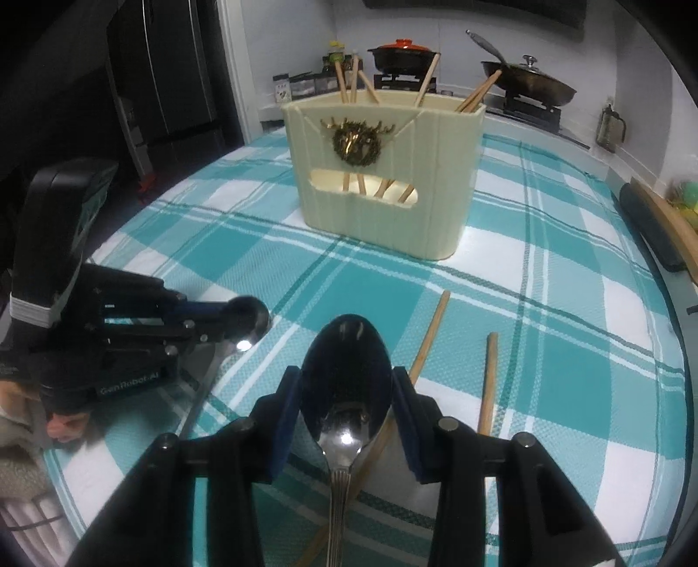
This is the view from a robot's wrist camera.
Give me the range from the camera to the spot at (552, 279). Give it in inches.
That's 7.5 inches.
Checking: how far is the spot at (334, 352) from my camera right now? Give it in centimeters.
The camera is 11.4 centimeters from the spot at (334, 352).
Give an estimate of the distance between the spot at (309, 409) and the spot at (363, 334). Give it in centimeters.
Roughly 4.1 centimeters.
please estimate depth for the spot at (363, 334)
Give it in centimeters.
Estimated at 11.9 centimeters.
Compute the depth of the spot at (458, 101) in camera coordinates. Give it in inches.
Roughly 7.6 inches.
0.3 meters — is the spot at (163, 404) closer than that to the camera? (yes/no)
yes
